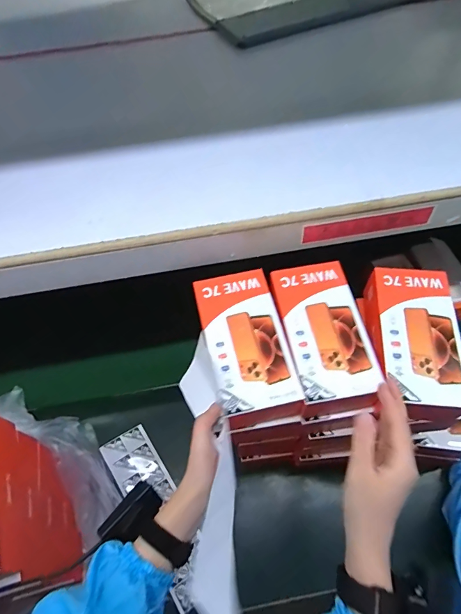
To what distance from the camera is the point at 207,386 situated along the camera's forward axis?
17.70 inches

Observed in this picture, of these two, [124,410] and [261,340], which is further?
[124,410]

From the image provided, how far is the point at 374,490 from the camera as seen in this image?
34.8 cm

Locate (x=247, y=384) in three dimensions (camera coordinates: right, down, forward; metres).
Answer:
(0.019, 0.086, 0.428)

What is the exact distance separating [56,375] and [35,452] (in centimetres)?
28.4

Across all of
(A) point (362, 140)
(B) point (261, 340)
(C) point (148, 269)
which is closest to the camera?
(B) point (261, 340)

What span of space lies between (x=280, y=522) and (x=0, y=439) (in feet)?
2.192

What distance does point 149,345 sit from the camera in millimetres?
834

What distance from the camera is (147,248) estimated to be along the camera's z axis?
0.478 metres

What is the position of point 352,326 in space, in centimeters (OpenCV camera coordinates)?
(14.8, 2.3, 46.4)

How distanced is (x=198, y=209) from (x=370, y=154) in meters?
0.263

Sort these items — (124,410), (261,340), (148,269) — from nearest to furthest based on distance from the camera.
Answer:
1. (261,340)
2. (148,269)
3. (124,410)

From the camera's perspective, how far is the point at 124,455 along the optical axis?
71.8 cm

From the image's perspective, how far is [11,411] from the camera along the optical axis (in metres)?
0.711

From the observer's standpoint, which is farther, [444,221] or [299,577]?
[299,577]

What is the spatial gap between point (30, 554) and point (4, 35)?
3.289 ft

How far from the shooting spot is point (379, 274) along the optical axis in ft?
1.647

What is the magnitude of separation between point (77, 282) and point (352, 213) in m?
0.362

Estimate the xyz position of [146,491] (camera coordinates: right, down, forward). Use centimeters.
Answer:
(-9.4, 20.7, 42.8)

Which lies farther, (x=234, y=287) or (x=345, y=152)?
(x=345, y=152)

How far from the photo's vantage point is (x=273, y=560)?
2.778ft

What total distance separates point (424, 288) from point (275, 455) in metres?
0.364

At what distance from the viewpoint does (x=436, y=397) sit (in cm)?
41.6
